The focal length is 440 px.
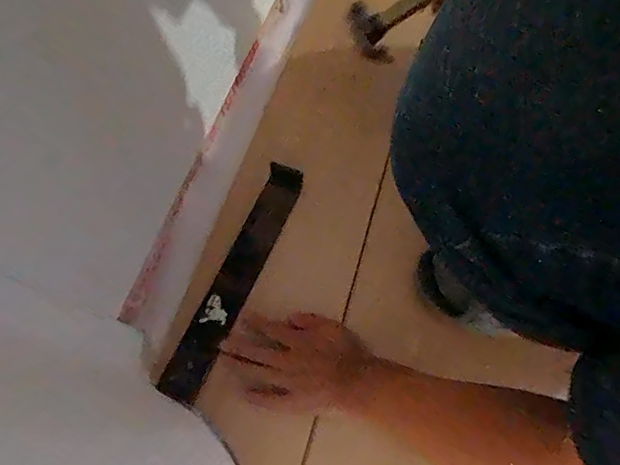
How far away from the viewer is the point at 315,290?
576 mm

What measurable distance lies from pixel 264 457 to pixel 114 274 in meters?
0.274

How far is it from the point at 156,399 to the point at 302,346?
0.179 metres

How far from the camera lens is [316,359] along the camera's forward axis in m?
0.534

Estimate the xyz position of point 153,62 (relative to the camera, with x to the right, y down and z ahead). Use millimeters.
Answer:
(-166, -180, 475)

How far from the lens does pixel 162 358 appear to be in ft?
1.791

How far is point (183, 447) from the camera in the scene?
510mm

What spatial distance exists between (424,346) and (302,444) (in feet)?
0.587

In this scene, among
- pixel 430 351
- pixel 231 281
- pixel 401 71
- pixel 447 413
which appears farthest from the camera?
pixel 401 71

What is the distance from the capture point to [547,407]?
12.99 inches

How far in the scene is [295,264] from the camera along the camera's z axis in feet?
1.953

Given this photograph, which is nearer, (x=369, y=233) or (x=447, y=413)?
(x=447, y=413)

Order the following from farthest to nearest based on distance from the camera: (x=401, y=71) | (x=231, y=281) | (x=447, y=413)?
(x=401, y=71), (x=231, y=281), (x=447, y=413)

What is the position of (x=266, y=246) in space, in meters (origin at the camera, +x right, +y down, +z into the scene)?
(-0.059, 0.018, 0.604)

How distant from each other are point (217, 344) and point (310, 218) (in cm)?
20.5

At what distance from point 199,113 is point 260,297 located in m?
0.259

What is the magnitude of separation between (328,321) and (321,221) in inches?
5.61

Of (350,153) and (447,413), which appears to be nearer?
(447,413)

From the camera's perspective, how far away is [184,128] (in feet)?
1.881

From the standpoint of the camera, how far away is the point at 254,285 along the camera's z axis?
58.6 cm

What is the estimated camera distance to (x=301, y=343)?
543 mm

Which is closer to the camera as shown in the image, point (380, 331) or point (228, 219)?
point (380, 331)

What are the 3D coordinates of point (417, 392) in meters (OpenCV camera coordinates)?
(0.098, 0.146, 0.402)
